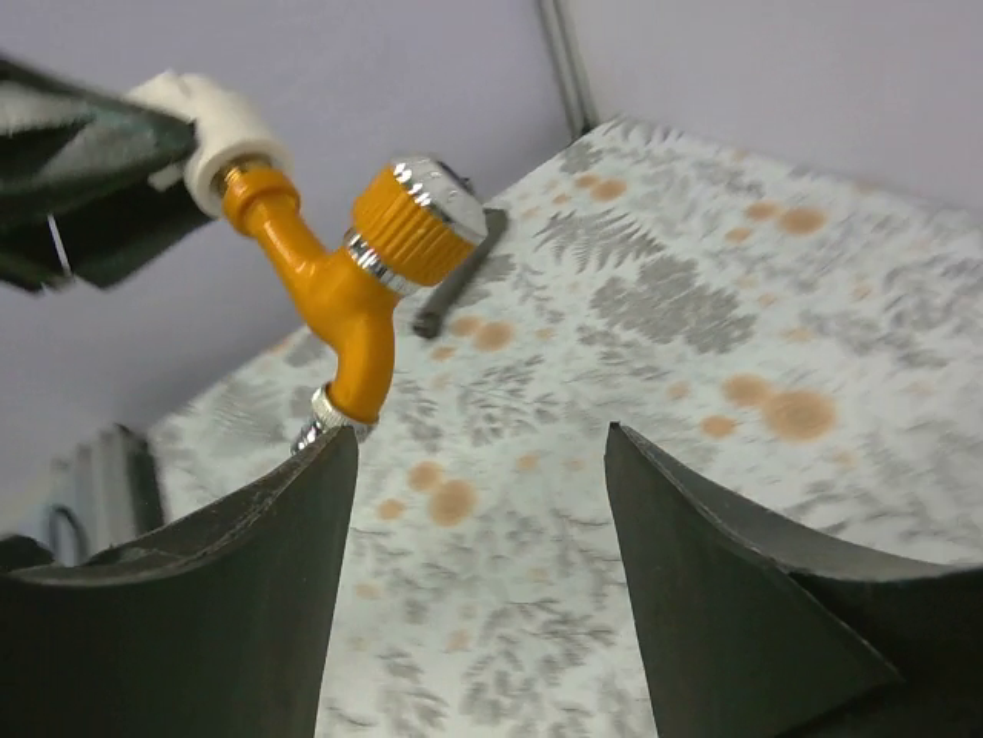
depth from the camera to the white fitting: 20.8 centimetres
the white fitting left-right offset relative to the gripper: Left 8.6 centimetres
